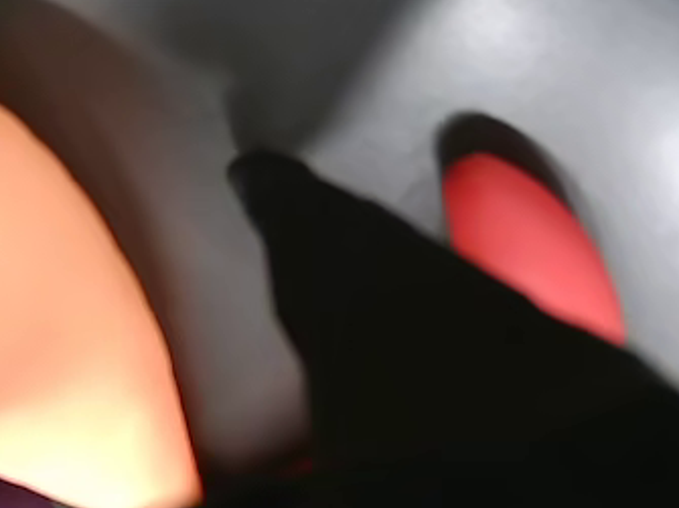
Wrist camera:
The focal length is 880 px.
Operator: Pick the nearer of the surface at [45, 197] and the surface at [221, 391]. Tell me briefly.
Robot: That's the surface at [45, 197].
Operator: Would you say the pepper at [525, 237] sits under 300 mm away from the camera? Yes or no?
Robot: yes
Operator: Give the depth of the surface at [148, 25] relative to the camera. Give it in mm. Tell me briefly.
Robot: It's 117 mm away.
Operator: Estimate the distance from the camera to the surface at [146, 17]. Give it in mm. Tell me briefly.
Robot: It's roughly 116 mm from the lens.
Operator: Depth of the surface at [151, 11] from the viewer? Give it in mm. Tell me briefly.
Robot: It's about 115 mm away.
